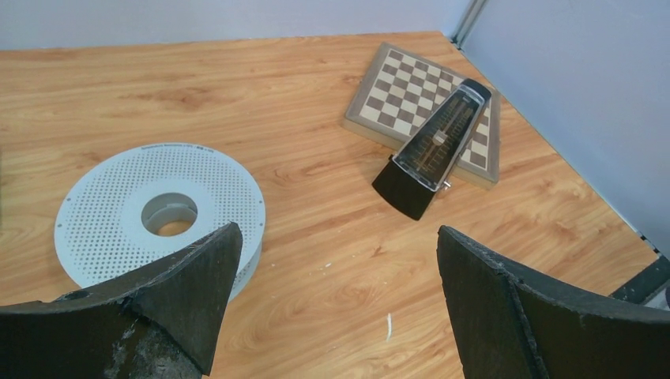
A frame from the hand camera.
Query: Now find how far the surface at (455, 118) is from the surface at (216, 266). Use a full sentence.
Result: A string stretched from the surface at (216, 266) to the surface at (455, 118) would measure 36.8 cm.
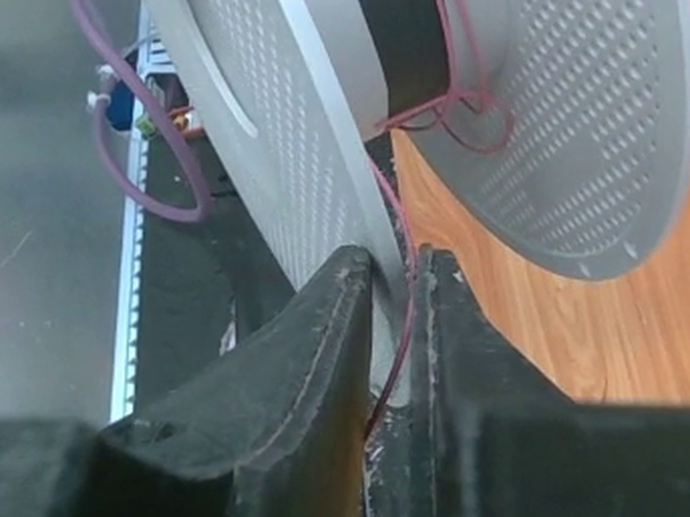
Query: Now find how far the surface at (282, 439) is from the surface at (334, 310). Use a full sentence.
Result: A string stretched from the surface at (334, 310) to the surface at (282, 439) would measure 4.0 cm.
